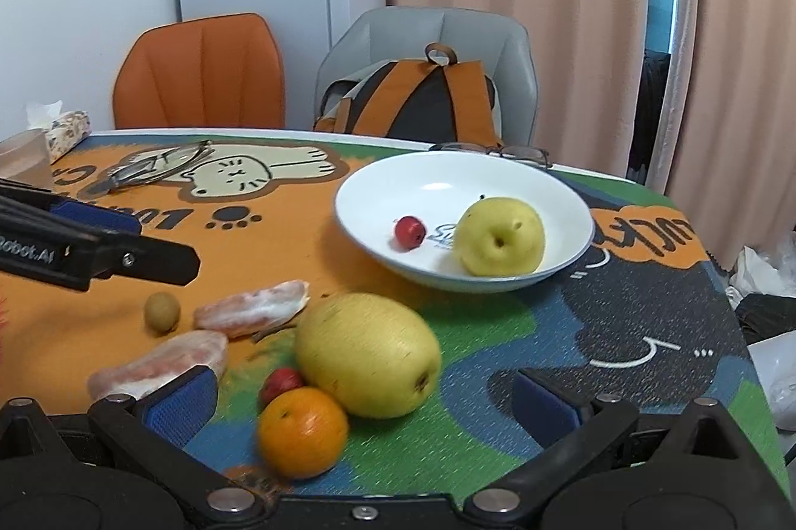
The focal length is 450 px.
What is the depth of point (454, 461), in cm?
20.4
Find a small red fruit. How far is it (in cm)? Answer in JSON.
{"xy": [282, 379], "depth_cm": 22.0}
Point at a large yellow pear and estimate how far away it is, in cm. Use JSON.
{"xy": [497, 240], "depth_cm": 26.6}
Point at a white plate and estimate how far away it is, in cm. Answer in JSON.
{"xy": [427, 185], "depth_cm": 40.9}
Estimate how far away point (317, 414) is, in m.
0.19
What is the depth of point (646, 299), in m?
0.29
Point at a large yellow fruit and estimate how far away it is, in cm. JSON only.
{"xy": [367, 349], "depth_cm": 19.8}
